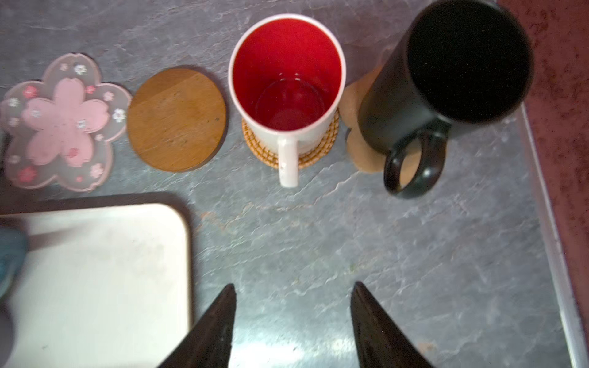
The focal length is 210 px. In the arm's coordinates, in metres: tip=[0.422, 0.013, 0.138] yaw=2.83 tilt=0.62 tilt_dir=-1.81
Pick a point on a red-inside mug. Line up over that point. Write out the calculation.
Red-inside mug: at (287, 79)
Spot straight below the gripper: (297, 250)
Gap right in the picture ≈ -0.011 m
Gap up in the picture ≈ 0.169 m
Picture right, in the arm's axes = (cos(yaw), sin(yaw)) = (cos(2.83), sin(2.83)) = (-0.952, 0.307)
Picture up, in the arm's axes = (-sin(yaw), cos(yaw)) = (-0.307, -0.952)
Move = gap right × picture right + gap up × picture up = -0.011 × (-0.952, 0.307) + 0.169 × (-0.307, -0.952) = (-0.041, -0.164) m
Goal = tip + move = (0.422, 0.013) + (-0.041, -0.164) = (0.381, -0.151) m
Distance to move = √((-0.041)² + (-0.164)²) = 0.169 m
Lined up already (within 0.02 m)? 0.169 ≥ 0.02, so no
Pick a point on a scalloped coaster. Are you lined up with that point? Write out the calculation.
Scalloped coaster: at (363, 156)
Spot straight below the gripper: (297, 250)
Gap right in the picture ≈ 0.072 m
Gap up in the picture ≈ 0.094 m
Picture right, in the arm's axes = (cos(yaw), sin(yaw)) = (cos(2.83), sin(2.83)) = (-0.952, 0.307)
Picture up, in the arm's axes = (-sin(yaw), cos(yaw)) = (-0.307, -0.952)
Move = gap right × picture right + gap up × picture up = 0.072 × (-0.952, 0.307) + 0.094 × (-0.307, -0.952) = (-0.097, -0.067) m
Goal = tip + move = (0.422, 0.013) + (-0.097, -0.067) = (0.325, -0.054) m
Distance to move = √((-0.097)² + (-0.067)²) = 0.118 m
Lined up (within 0.02 m)? 0.118 ≥ 0.02, so no
